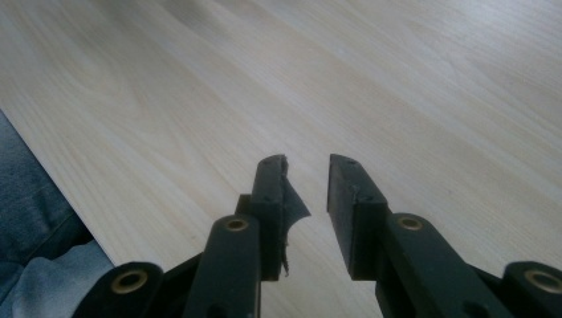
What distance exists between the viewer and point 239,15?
22.7 centimetres

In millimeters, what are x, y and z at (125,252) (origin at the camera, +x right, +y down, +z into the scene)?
(-86, 52, 159)

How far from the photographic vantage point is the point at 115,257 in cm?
15.9

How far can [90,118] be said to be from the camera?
0.194 meters

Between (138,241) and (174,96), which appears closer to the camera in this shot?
(138,241)

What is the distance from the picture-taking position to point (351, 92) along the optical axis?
0.642 ft

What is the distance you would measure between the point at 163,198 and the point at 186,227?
0.023 meters

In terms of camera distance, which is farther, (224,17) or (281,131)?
(224,17)

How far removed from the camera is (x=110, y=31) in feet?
0.737

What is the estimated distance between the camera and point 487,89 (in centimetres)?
19.3

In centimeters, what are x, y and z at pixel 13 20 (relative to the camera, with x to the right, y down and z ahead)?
(-21.5, -11.2, 23.2)

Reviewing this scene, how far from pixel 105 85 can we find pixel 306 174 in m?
0.157

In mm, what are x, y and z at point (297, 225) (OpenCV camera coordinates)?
(10, 38, 162)

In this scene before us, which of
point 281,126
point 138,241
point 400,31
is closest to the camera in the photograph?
point 138,241

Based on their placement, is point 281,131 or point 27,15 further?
point 27,15

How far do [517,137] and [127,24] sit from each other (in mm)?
289

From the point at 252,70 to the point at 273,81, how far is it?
1.8 centimetres

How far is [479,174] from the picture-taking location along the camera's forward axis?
0.559ft

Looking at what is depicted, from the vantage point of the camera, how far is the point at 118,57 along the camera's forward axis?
8.41 inches

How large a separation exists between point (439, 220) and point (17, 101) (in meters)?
0.287

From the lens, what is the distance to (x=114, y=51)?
21.6cm

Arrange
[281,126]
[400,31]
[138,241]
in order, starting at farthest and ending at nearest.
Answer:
1. [400,31]
2. [281,126]
3. [138,241]

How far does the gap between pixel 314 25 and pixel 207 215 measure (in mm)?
160
